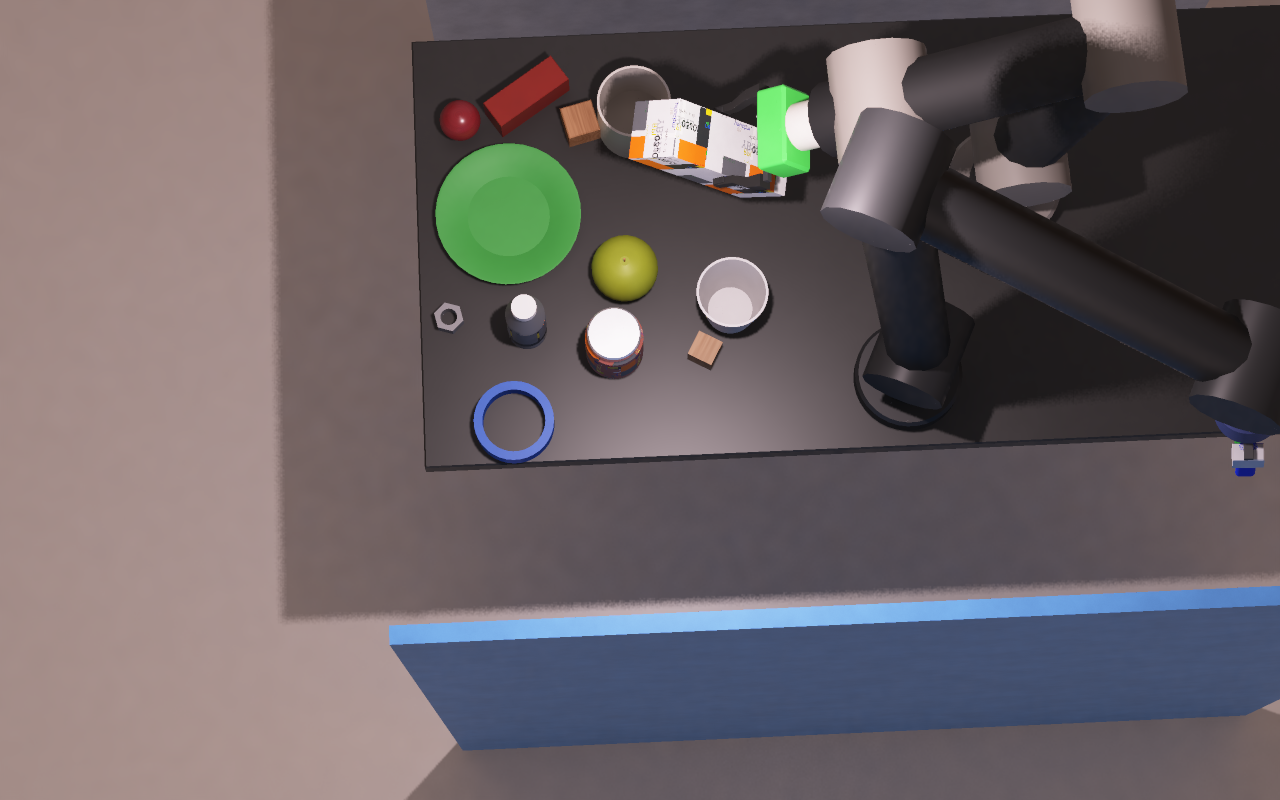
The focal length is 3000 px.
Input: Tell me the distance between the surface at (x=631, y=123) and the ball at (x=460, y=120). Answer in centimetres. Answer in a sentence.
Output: The real-world distance between the surface at (x=631, y=123) and the ball at (x=460, y=120) is approximately 21 centimeters.
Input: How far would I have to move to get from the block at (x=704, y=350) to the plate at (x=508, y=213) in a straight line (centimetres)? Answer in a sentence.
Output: The segment joining the block at (x=704, y=350) and the plate at (x=508, y=213) has a length of 30 centimeters.
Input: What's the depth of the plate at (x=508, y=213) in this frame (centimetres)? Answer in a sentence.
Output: The distance from the camera to the plate at (x=508, y=213) is 369 centimeters.
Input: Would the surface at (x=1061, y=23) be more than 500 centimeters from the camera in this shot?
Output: no
